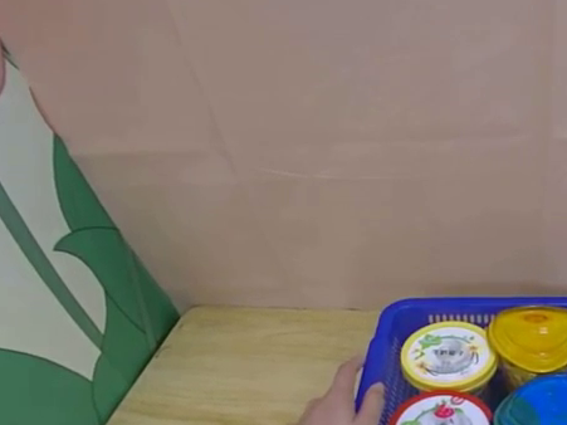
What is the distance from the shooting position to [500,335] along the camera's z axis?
53.9 centimetres

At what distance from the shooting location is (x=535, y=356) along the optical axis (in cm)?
50.3

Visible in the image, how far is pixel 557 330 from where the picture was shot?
51.7 centimetres

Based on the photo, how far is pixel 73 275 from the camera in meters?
0.694

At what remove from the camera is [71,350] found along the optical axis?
67.6cm

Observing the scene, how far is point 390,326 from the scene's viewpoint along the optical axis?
597mm

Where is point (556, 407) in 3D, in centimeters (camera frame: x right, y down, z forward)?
(22.0, 17.6, 44.0)

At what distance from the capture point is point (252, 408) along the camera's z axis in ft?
2.222

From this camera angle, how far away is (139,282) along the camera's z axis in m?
0.812

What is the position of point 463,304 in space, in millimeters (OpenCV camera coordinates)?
(189, 108, 616)

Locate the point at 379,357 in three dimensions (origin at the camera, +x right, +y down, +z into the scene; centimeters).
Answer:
(9.0, 15.7, 56.7)

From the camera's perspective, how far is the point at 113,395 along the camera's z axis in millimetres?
731
